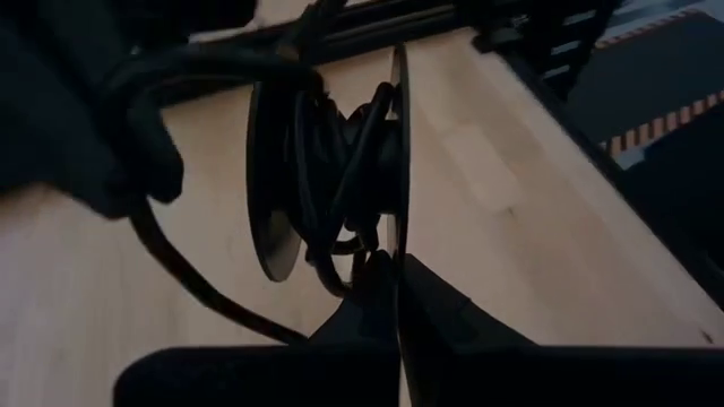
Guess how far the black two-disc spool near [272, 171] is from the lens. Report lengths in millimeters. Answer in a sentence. By my estimate, the black two-disc spool near [272, 171] is 109 millimetres from the camera.
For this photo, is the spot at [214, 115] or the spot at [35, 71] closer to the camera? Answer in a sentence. For the spot at [214, 115] versus the spot at [35, 71], closer to the camera is the spot at [35, 71].
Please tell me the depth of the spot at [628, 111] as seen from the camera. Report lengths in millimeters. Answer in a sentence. The estimated depth of the spot at [628, 111] from the camera is 1376 millimetres.
